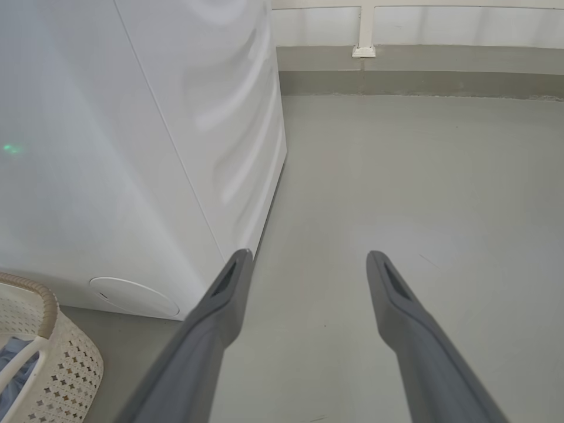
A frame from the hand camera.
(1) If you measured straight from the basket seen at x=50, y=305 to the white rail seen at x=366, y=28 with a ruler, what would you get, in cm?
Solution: 92.8 centimeters
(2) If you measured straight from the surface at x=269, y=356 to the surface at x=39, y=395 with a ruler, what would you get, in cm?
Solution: 22.9 centimeters
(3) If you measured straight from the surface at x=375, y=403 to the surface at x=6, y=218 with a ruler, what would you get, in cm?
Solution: 40.8 centimeters
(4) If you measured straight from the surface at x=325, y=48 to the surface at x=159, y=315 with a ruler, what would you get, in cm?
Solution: 90.8 centimeters
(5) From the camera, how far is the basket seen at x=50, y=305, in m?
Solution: 0.292 meters
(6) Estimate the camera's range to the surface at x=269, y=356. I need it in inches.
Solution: 13.9 inches
